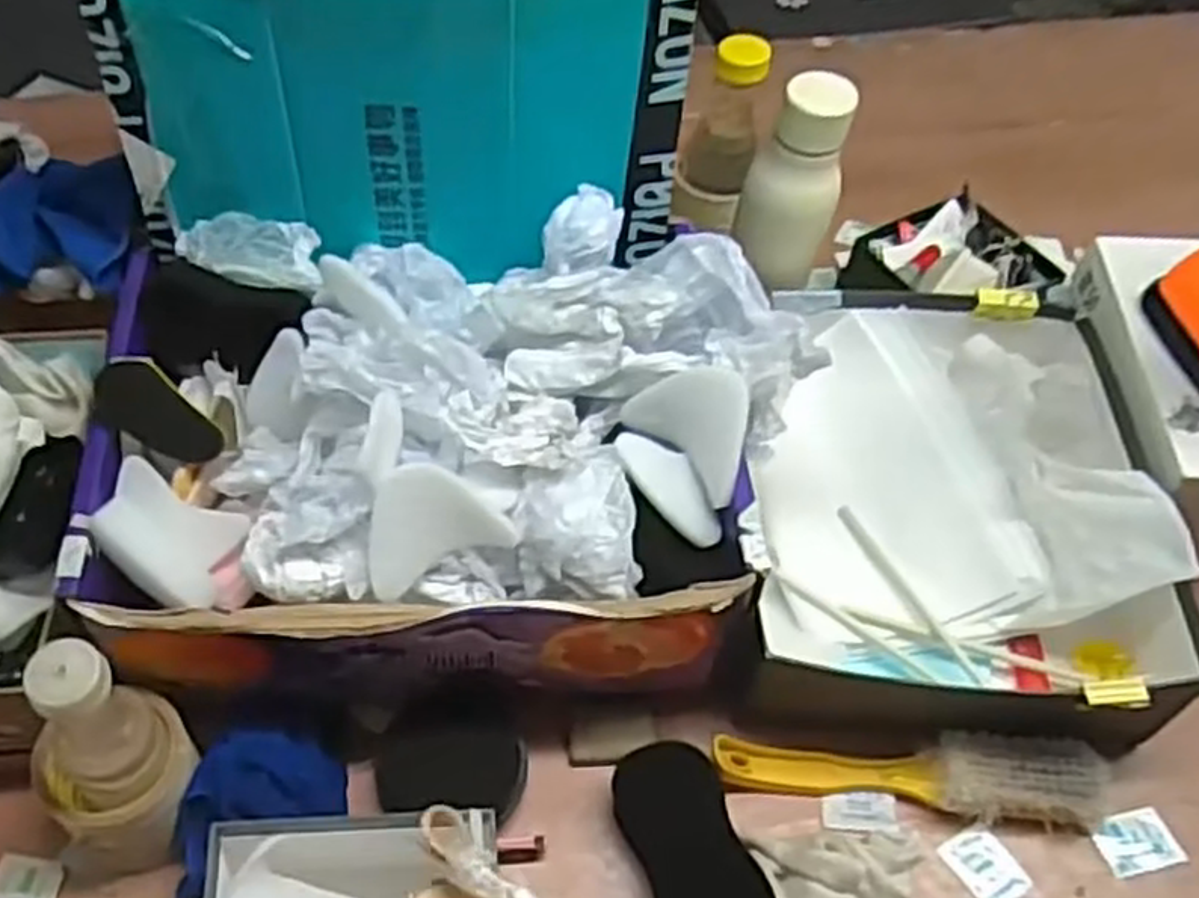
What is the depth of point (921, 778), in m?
0.643
